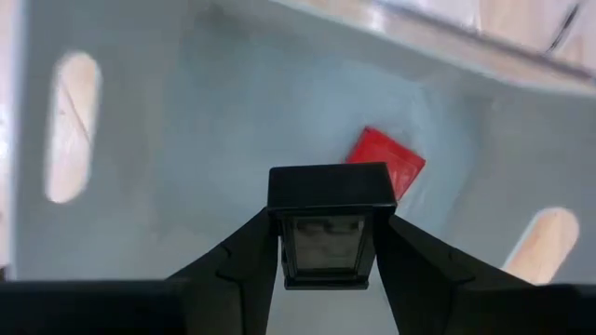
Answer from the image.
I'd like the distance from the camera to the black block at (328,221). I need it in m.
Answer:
0.090 m
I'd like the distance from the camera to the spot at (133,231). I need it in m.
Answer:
0.194 m
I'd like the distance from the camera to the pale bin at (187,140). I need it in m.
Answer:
0.175 m
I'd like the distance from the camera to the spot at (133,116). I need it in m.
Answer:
0.172 m
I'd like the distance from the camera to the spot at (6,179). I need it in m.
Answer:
0.184 m
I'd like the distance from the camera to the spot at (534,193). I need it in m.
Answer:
0.182 m
